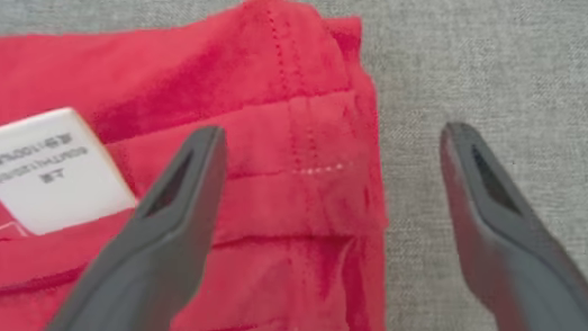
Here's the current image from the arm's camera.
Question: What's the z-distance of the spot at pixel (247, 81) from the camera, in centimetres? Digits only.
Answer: 15.0

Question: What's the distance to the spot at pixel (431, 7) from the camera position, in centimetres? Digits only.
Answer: 17.2

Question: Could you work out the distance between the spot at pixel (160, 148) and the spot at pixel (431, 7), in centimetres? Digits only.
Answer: 9.5

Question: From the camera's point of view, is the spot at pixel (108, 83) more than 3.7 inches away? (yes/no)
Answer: Yes.

